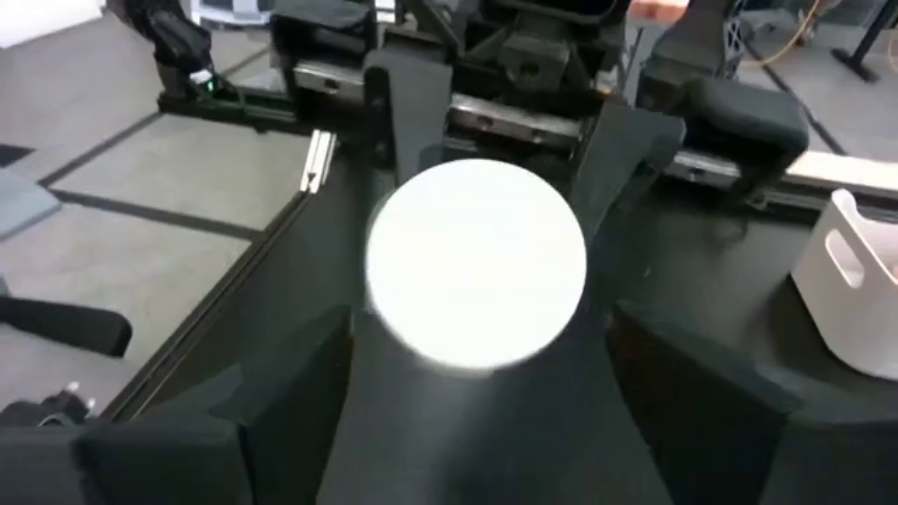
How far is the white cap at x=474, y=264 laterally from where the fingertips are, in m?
left: 0.005
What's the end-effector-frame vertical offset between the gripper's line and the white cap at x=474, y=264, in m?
up: 0.022
